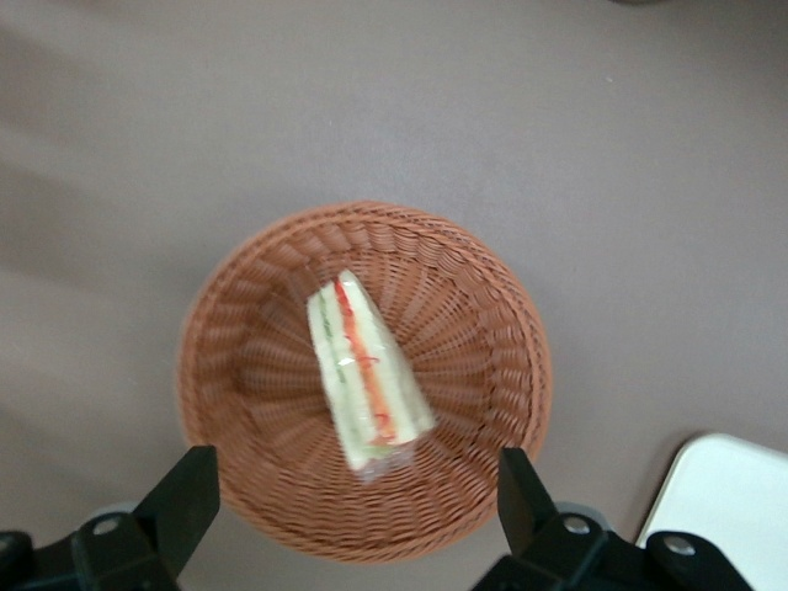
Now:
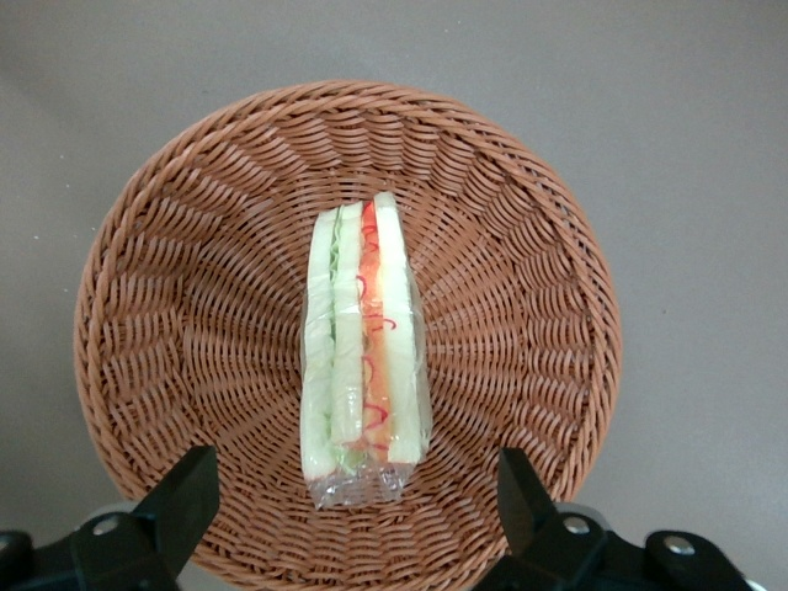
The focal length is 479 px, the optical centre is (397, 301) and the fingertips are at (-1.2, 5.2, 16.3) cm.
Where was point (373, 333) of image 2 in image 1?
[366, 370]
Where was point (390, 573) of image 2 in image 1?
[422, 528]
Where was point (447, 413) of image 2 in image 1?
[445, 397]
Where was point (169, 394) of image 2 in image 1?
[255, 451]
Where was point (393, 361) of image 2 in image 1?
[383, 383]
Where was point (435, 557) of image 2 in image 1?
[451, 512]
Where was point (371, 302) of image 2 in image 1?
[358, 350]
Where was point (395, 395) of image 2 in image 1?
[389, 403]
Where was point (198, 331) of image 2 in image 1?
[262, 404]
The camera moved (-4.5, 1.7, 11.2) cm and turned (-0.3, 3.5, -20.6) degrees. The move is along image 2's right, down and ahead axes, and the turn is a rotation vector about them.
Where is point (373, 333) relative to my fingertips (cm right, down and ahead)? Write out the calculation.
In image 1: (366, 370)
Lens distortion: small
Corrected for the turn = (366, 370) rotated by (0.3, -3.5, 20.6) degrees = (315, 347)
Disparity in x = 315 - 373 = -58 px
Pixels from centre = 315 - 397 = -82 px
Depth = (focal length * move right - pixels from centre * move ahead) / disparity = (479 * (-4.5) - (-82) * 11.2) / (-58) = (-2155.5 - (-918.4)) / (-58) = -1237.1 / (-58) = 21.3 cm
Right of the camera = (x - centre x) * depth / focal length = (373 - 397) * 21.3 / 479 = -1.1 cm
Down from the camera = (y - centre y) * depth / focal length = (333 - 301) * 21.3 / 479 = 1.4 cm
Offset = (right, down, depth) - fingertips = (-1.1, 1.4, 21.3) - (-1.2, 5.2, 16.3) = (0.1, -3.8, 5.0) cm
Would closing now pinch that exact spot? no
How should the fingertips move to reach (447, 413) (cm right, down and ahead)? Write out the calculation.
In image 1: (445, 397)
Lens distortion: small
Corrected for the turn = (445, 397) rotated by (0.3, -3.5, 20.6) degrees = (380, 400)
Disparity in x = 380 - 447 = -67 px
Pixels from centre = 380 - 397 = -17 px
Depth = (focal length * move right - pixels from centre * move ahead) / disparity = (479 * (-4.5) - (-17) * 11.2) / (-67) = (-2155.5 - (-190.4)) / (-67) = -1965.1 / (-67) = 29.3 cm
Right of the camera = (x - centre x) * depth / focal length = (447 - 397) * 29.3 / 479 = 3.1 cm
Down from the camera = (y - centre y) * depth / focal length = (413 - 301) * 29.3 / 479 = 6.9 cm
Offset = (right, down, depth) - fingertips = (3.1, 6.9, 29.3) - (-1.2, 5.2, 16.3) = (4.3, 1.7, 13.0) cm
Would closing now pinch that exact spot? no
